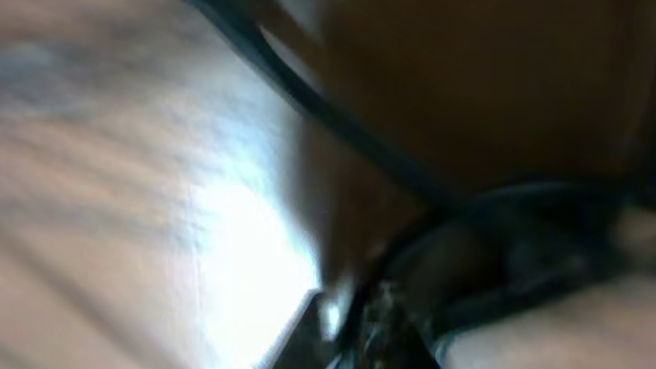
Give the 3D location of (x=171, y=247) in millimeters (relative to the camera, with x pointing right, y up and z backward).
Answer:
(-35, -14, -105)

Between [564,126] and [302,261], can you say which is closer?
[564,126]

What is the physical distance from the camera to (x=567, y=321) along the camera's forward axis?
94 mm

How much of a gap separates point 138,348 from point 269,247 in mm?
51

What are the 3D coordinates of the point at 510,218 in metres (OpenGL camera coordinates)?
(0.034, -0.006, -0.086)

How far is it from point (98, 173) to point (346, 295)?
59 millimetres

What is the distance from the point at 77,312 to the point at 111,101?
61mm

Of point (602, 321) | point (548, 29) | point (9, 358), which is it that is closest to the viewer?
point (548, 29)

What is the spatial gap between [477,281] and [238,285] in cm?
5.2

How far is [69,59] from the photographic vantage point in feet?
0.29

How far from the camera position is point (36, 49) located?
89mm

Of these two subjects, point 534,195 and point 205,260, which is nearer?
point 534,195

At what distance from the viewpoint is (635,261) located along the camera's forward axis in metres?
0.09

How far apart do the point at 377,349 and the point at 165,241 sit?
0.06 meters

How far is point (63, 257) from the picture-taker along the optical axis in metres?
0.11

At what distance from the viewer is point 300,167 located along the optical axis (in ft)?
0.29

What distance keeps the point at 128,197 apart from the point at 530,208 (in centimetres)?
8.2

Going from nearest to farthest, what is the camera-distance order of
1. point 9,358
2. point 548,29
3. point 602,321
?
point 548,29, point 602,321, point 9,358

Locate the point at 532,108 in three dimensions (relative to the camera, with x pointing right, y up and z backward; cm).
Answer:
(3.5, 1.3, -7.7)

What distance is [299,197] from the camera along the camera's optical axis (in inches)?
3.64

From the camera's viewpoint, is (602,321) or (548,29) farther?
(602,321)

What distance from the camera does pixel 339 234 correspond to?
0.311ft

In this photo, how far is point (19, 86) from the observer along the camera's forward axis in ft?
0.30
